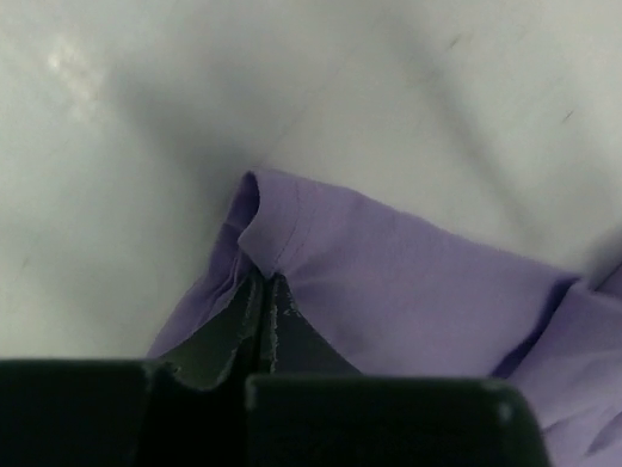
Prompt: What is the depth value of the spot at column 619, row 153?
Response: 17.0 cm

Prompt: Not the pixel distance, the real one: how far is the spot at column 454, row 44 from the spot at column 601, row 368?
Response: 14.3 cm

Prompt: What's the depth to the spot at column 502, row 66?
Response: 14.3 cm

Prompt: the depth at the spot at column 601, row 368?
Response: 19.2 cm

Prompt: So how far away from us is the spot at column 196, row 81 in this picture?
Response: 12.3 cm

Prompt: What is the distance between the camera and the spot at column 454, row 44?
Response: 13.7 cm

Prompt: i need the depth for the spot at column 50, row 293
Response: 13.9 cm

